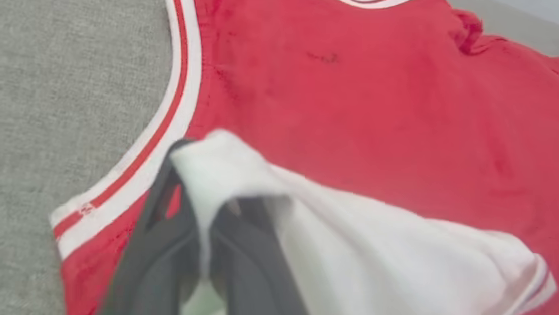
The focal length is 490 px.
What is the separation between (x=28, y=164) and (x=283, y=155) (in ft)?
0.36

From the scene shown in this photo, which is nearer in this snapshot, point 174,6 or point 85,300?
point 85,300

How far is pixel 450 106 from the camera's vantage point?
29.3 centimetres

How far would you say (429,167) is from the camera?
0.27 metres

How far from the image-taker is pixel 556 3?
2.314ft

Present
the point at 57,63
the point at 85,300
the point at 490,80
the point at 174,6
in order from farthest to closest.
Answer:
the point at 490,80, the point at 174,6, the point at 57,63, the point at 85,300

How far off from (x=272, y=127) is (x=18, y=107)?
11.3 cm

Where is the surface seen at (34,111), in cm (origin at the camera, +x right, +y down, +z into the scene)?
(-10.3, -1.9, 19.6)

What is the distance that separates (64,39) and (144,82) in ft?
0.14

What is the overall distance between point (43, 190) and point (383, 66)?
0.20 metres

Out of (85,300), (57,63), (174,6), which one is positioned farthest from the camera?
(174,6)

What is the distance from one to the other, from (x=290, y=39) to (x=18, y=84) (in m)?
0.15

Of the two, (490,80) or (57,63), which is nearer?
(57,63)

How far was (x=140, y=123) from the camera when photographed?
8.41 inches

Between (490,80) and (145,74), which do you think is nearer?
(145,74)

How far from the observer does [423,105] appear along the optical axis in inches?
11.35

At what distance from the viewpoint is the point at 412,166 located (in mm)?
262

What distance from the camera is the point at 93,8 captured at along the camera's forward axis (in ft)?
0.80

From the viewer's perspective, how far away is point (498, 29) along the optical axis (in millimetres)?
410

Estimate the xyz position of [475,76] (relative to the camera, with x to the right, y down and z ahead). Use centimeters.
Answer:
(12.4, -5.3, 32.8)

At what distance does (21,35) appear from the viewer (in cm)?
21.5

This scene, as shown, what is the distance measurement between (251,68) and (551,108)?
21.9 cm

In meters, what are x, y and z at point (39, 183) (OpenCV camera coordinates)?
(-0.092, 0.010, 0.180)
